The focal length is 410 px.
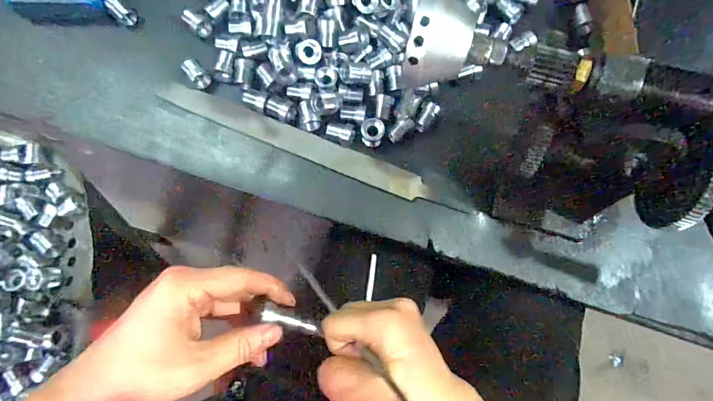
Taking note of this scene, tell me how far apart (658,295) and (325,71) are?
1.144 feet

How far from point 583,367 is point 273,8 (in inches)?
39.71

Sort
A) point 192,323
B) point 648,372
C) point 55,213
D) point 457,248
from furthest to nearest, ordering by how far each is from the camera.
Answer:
point 648,372
point 55,213
point 457,248
point 192,323

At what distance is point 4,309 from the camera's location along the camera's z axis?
1.211 ft

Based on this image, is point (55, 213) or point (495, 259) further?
point (55, 213)

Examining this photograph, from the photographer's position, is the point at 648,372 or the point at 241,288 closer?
the point at 241,288

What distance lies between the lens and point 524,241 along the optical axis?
368mm

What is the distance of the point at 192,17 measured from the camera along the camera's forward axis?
40.1 centimetres

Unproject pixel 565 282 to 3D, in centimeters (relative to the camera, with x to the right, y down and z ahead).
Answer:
(18.3, 7.2, 36.3)

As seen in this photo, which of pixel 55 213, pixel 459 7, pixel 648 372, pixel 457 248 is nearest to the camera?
pixel 459 7

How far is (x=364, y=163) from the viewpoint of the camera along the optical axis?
1.236ft

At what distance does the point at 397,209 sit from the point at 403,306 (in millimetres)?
111

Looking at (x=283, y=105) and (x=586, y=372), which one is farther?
(x=586, y=372)

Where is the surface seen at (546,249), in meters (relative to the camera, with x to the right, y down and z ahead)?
(0.167, 0.044, 0.366)

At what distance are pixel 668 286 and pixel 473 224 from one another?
0.171 m

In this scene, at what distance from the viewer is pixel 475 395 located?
294mm

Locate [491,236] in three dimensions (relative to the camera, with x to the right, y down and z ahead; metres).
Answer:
(0.120, 0.032, 0.367)

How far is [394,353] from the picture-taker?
257mm

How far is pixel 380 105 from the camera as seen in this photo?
1.240 feet

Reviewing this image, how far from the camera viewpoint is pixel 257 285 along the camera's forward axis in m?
0.260

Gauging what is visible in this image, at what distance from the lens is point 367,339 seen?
10.22 inches

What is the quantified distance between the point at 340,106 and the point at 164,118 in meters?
0.165

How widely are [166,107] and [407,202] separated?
0.241m
